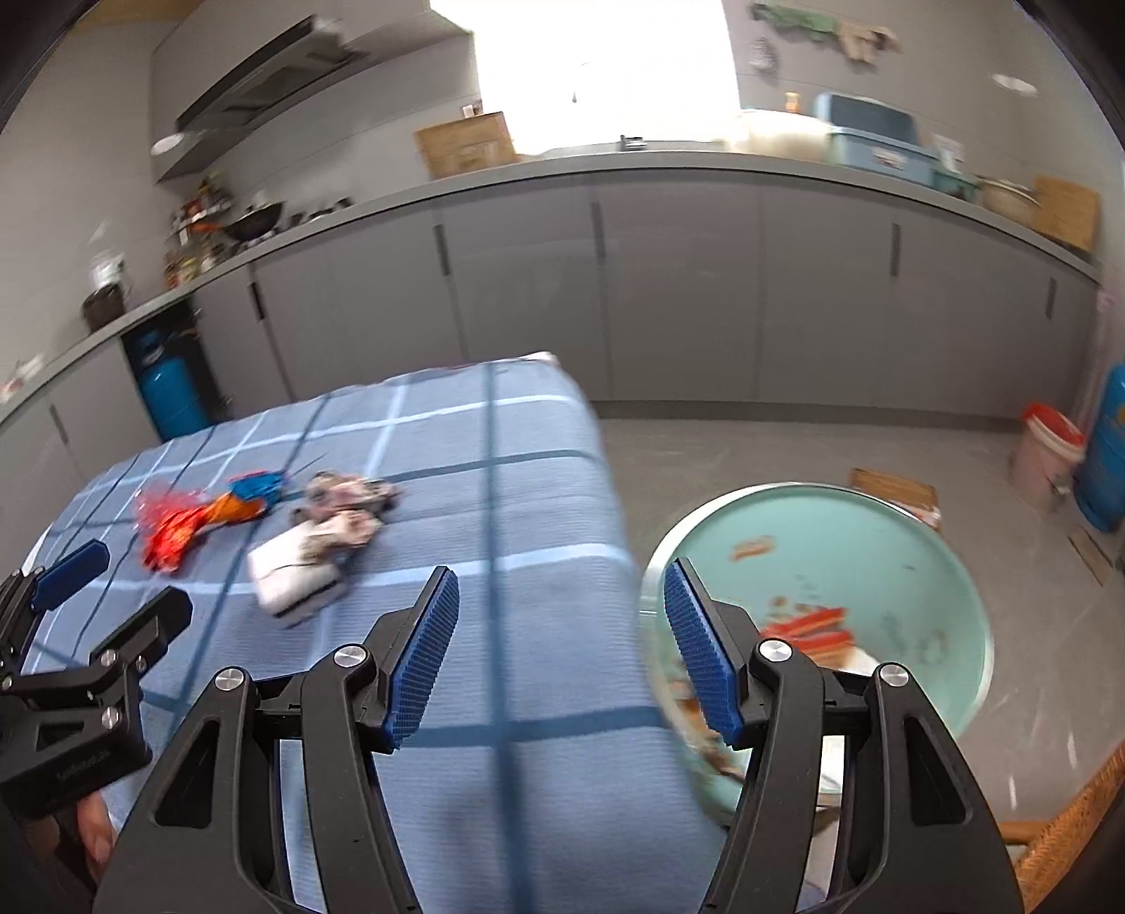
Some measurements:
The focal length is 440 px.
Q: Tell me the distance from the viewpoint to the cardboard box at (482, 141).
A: 120.7 cm.
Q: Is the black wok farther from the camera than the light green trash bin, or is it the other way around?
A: The black wok.
